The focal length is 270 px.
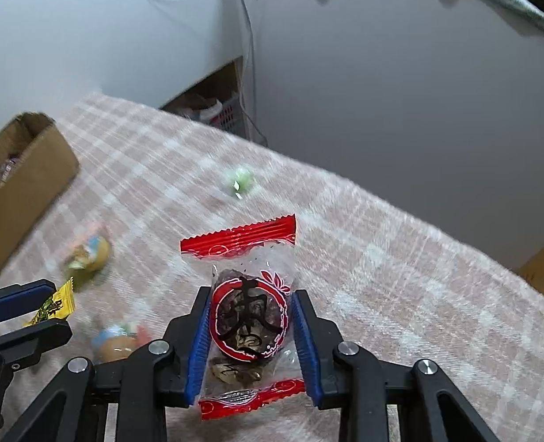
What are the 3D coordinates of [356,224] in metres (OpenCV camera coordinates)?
(0.056, 0.002, 0.176)

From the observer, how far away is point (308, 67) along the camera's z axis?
1.861ft

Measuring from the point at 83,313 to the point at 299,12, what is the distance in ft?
2.08

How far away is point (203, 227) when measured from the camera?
7.12 inches

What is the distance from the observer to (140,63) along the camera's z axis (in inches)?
16.42

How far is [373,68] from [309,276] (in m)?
0.51

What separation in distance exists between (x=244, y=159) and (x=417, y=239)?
0.14 m

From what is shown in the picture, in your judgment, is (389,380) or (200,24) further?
(200,24)

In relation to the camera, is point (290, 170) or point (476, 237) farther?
point (476, 237)

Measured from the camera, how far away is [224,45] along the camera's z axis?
0.57 meters

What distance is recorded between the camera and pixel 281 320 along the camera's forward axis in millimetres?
96

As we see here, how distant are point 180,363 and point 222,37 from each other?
691 mm

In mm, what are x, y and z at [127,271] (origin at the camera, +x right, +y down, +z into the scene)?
(-97, 34, 164)

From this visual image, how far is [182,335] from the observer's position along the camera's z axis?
0.262 ft

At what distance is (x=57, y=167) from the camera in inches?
7.79

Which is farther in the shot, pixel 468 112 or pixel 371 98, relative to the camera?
pixel 371 98

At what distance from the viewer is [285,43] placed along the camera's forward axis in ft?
1.79
